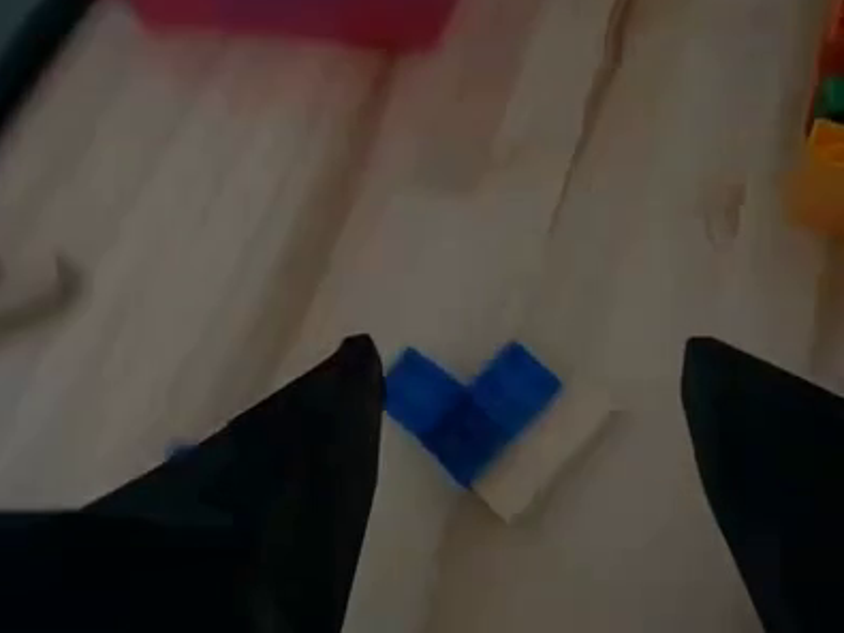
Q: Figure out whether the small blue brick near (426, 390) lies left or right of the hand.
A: left
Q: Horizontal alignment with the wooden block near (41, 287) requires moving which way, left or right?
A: left
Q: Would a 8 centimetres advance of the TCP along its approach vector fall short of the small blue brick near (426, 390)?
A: yes
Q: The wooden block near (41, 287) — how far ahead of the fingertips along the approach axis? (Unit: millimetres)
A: about 276 millimetres
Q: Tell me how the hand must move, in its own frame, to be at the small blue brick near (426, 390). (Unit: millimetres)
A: 34 millimetres to the left, then 114 millimetres down, then 185 millimetres forward
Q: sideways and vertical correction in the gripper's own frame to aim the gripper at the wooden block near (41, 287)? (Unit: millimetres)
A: 268 millimetres to the left, then 101 millimetres down
